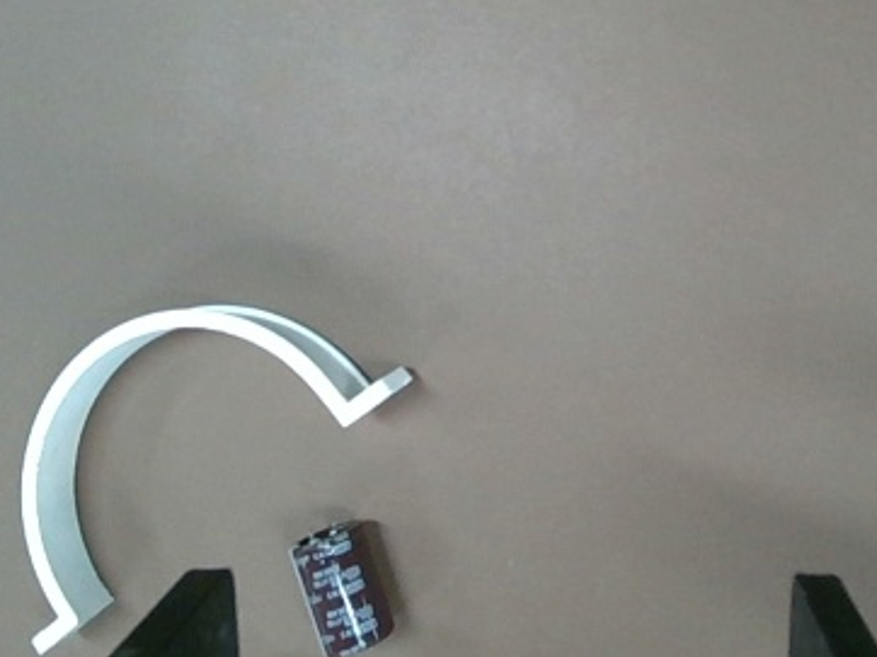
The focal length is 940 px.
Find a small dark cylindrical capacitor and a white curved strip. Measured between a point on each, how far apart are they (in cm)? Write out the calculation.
Small dark cylindrical capacitor: pixel (340, 590), depth ≈ 36.9 cm
White curved strip: pixel (52, 459), depth ≈ 39.9 cm
Gap across the image ≈ 13.9 cm
Depth gap = 39.9 - 36.9 = 3.0 cm
Distance = sqrt(gap across the image^2 + depth gap^2) = sqrt(13.9^2 + 3.0^2) = 14.2 cm
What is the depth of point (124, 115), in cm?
40.4
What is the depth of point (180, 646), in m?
0.130
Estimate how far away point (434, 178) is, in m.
0.382
